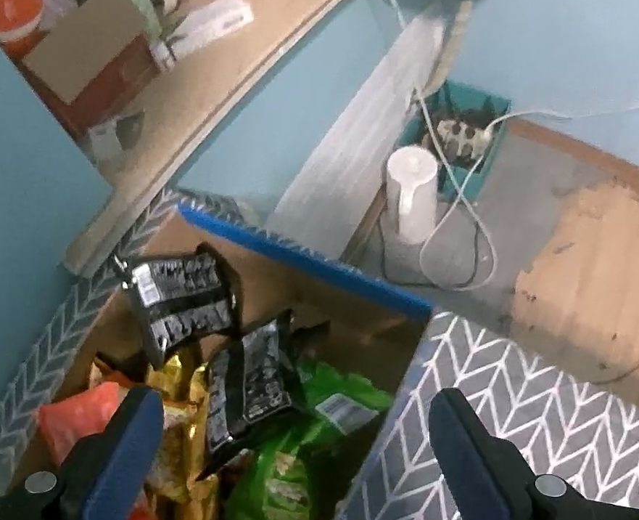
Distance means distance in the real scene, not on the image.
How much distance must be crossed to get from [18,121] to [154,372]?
0.27 m

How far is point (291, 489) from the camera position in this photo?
0.795 ft

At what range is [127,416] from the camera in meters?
0.09

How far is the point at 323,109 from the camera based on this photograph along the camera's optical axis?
0.82 metres

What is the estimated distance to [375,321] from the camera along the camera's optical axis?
33.7cm

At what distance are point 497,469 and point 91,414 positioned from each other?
9.99 inches

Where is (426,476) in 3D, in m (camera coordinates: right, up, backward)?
(0.086, -0.169, -0.317)

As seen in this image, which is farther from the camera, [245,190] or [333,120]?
[333,120]

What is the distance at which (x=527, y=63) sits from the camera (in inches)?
43.08

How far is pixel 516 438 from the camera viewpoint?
1.042 ft

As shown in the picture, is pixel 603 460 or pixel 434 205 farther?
pixel 434 205

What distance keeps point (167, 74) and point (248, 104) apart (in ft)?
0.42

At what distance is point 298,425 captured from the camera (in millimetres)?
255

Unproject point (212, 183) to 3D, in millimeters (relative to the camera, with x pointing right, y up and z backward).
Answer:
(-155, 112, -632)

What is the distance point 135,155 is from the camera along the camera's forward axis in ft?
1.66

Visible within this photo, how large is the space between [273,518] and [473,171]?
1.08 meters

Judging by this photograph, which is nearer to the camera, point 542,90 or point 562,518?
point 562,518
